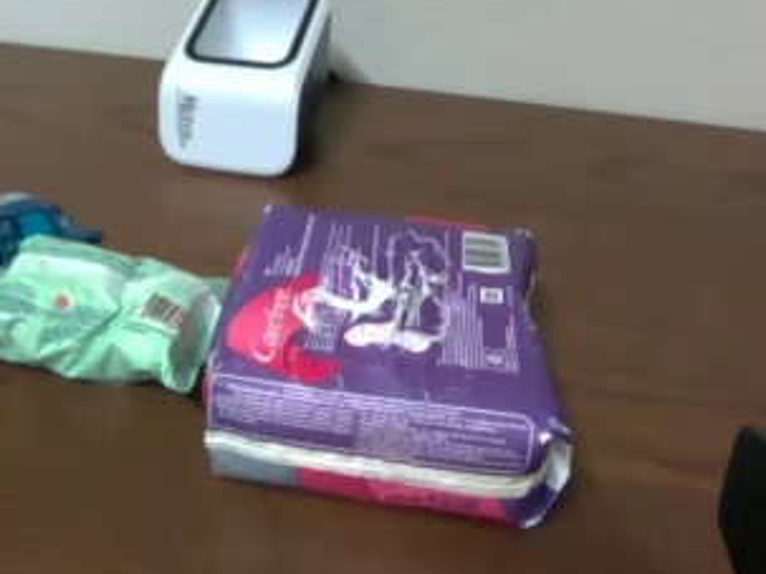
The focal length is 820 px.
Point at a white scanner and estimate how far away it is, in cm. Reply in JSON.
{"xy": [243, 74], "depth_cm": 47.7}
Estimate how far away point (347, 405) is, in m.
0.269
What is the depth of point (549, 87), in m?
0.582
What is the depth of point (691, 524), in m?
0.286
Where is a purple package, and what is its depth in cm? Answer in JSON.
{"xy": [380, 390], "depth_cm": 27.1}
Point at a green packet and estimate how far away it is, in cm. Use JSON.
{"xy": [97, 314], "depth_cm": 33.8}
